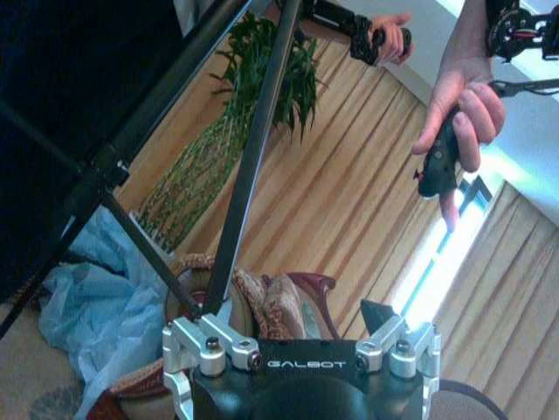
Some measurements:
The spot at (x=108, y=311) lies at roughly 1.16 m from the camera.
As far as I can tell, the spot at (x=381, y=228) is 2.36 m from the camera.
The camera is separated from the spot at (x=126, y=244) by 1.30 m.
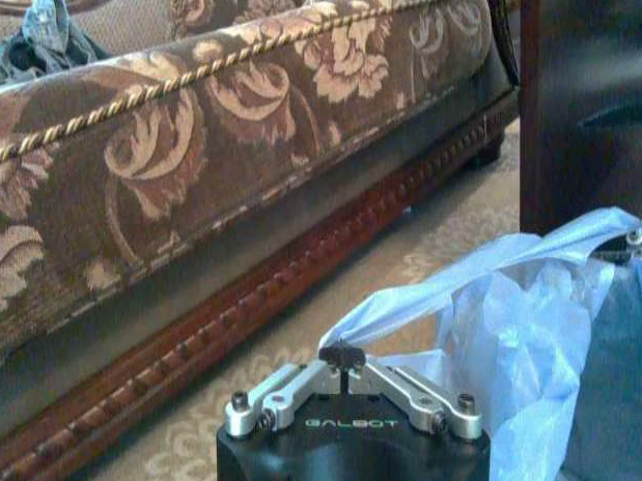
The spot at (x=458, y=413) lies at roughly 0.13 m from the camera.
As far as I can tell, the spot at (x=98, y=283) is 0.43 m from the camera.
The camera is separated from the spot at (x=260, y=133) by 0.54 m.
